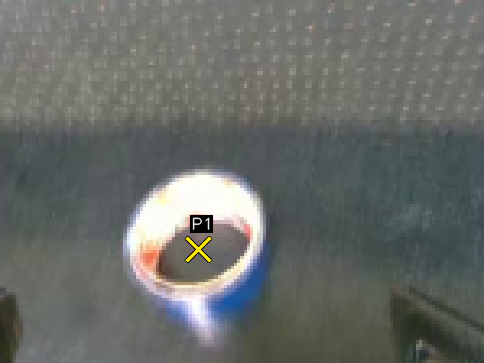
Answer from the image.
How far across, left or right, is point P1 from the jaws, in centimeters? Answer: 0.6 cm left.
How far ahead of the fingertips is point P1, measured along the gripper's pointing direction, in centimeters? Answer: About 16.3 cm.
